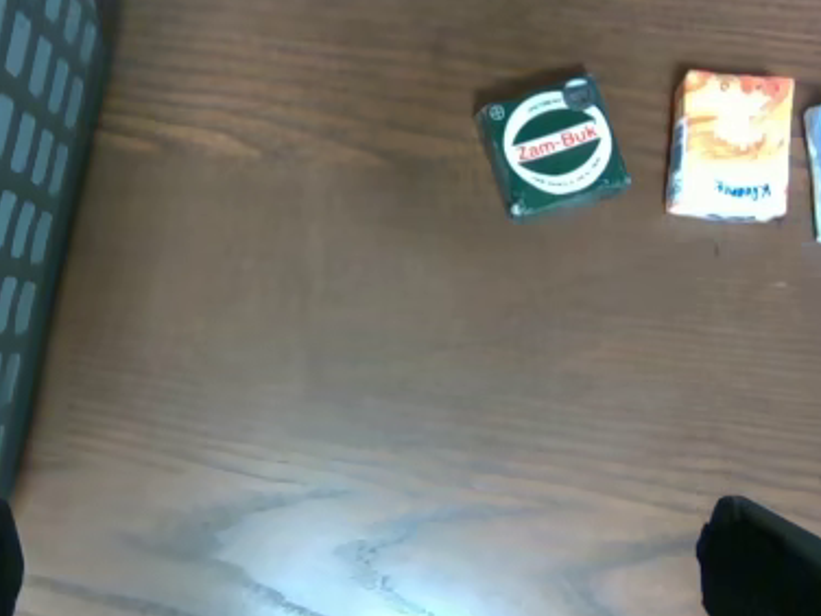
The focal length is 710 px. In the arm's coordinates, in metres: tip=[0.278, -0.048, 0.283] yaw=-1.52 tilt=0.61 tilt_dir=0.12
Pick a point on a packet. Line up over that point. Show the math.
Packet: at (728, 169)
Going straight down, the gripper lands at: (374, 430)
Error right in the picture: about 0.181 m
Error up in the picture: about 0.135 m
Picture right, in the arm's axes = (cos(yaw), sin(yaw)) = (cos(-1.52), sin(-1.52)) = (0.051, -0.999)
Picture up, in the arm's axes = (-sin(yaw), cos(yaw)) = (0.999, 0.051)
Move = error right * picture right + error up * picture up = 0.181 * (0.051, -0.999) + 0.135 * (0.999, 0.051) = (0.144, -0.174) m
Target = tip + move = (0.278, -0.048) + (0.144, -0.174) = (0.422, -0.222) m
Length of the move = sqrt(0.144^2 + (-0.174)^2) = 0.226 m
Already lined up (within 0.02 m)? 0.226 >= 0.02, so no
